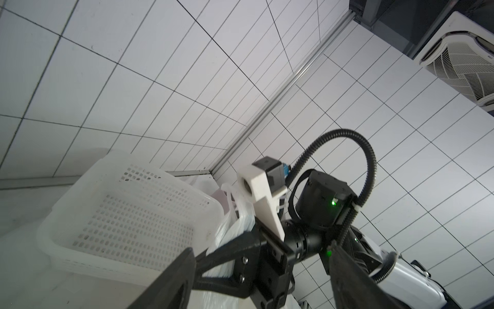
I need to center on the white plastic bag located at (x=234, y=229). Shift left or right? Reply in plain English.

Left, no doubt.

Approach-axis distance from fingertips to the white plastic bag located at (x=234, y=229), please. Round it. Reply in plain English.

Something like 7 centimetres.

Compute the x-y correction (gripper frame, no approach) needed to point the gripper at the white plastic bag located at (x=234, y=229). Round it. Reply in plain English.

Move the gripper 2 centimetres to the left and 7 centimetres down.

